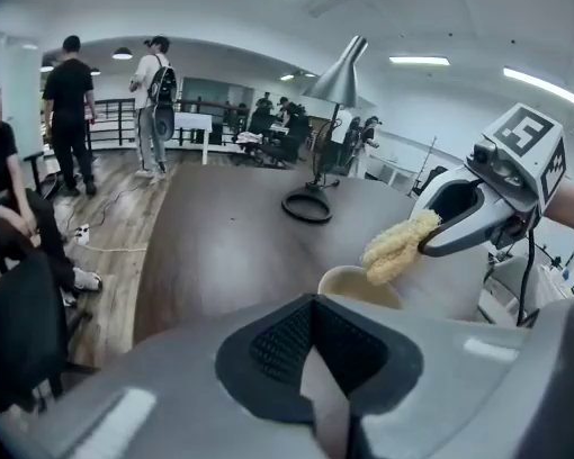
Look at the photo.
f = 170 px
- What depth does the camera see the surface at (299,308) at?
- 10.0 centimetres
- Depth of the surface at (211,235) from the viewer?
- 29.8 centimetres
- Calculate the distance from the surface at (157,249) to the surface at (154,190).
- 193.3 centimetres
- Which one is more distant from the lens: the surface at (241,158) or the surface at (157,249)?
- the surface at (241,158)
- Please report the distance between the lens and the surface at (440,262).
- 37.3 centimetres
